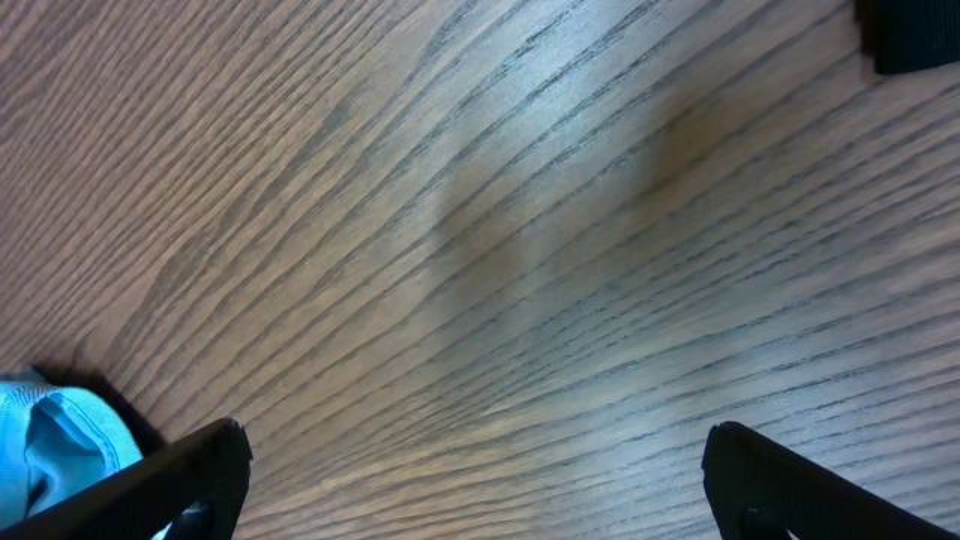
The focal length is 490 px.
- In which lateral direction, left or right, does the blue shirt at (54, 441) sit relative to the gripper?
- Left.
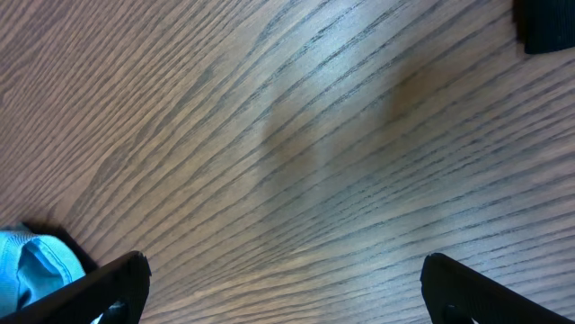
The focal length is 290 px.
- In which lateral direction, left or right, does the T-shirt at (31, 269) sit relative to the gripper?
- Left.
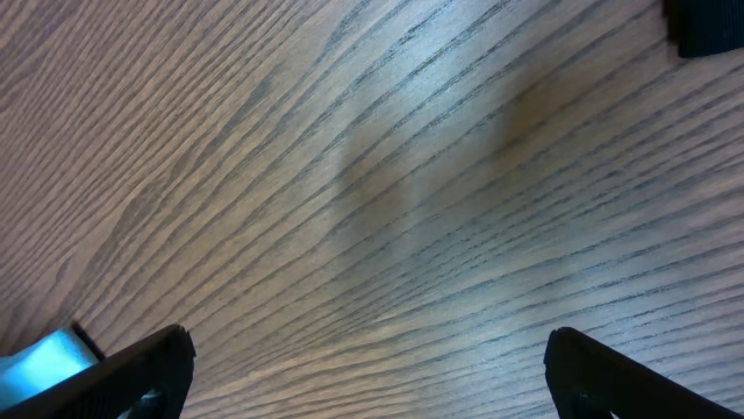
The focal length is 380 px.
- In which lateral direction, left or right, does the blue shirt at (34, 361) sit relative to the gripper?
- Left.
